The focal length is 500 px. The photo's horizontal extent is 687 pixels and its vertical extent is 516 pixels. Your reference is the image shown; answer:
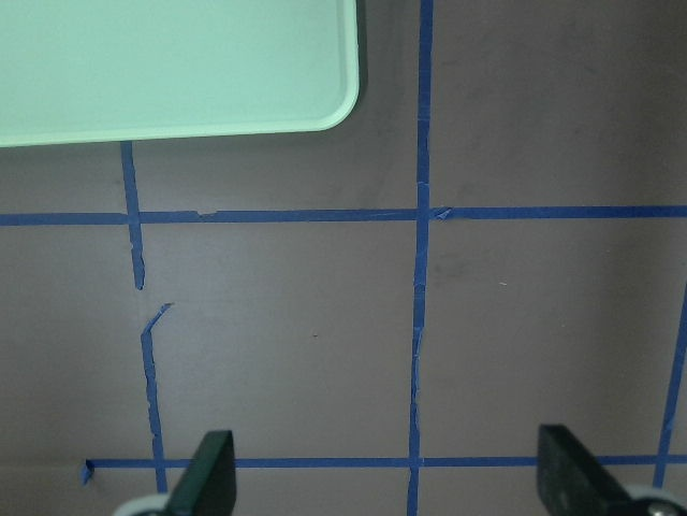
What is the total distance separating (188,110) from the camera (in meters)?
0.393

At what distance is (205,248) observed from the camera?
1.389 feet

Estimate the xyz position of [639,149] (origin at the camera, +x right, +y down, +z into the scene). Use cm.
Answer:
(23.8, -8.9, 40.2)

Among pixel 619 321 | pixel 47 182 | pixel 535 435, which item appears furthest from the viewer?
pixel 535 435

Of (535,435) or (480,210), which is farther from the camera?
(535,435)

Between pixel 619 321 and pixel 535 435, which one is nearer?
pixel 619 321

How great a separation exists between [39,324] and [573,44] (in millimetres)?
503

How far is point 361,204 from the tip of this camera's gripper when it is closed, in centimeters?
27.4

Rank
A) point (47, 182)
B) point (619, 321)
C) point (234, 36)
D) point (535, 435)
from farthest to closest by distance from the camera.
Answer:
point (535, 435) → point (619, 321) → point (47, 182) → point (234, 36)

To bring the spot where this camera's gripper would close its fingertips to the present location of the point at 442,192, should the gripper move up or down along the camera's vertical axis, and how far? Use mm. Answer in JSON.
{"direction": "up", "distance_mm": 113}

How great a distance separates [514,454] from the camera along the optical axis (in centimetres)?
47.3

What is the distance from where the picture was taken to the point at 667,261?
0.425 meters

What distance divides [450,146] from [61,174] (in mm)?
318

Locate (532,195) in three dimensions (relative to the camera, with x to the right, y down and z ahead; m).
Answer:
(0.155, -0.053, 0.411)

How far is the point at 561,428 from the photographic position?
142 millimetres

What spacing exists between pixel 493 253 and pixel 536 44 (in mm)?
166

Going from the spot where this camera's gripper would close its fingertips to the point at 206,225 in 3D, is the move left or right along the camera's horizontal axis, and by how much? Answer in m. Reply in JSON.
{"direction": "left", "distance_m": 0.128}

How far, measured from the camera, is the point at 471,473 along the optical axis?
479 mm

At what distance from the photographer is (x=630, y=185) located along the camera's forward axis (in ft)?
1.342

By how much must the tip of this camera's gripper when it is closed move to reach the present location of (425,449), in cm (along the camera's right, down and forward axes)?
(6.4, 12.2, 31.2)

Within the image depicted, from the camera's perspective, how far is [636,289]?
43.2 centimetres

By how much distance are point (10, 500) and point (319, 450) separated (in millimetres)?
312

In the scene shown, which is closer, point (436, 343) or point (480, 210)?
point (480, 210)

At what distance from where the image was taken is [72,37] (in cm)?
38.0

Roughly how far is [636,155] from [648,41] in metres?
0.086

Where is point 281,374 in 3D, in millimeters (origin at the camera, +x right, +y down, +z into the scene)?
(-57, 104, 453)

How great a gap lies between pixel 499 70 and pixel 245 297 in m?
0.278
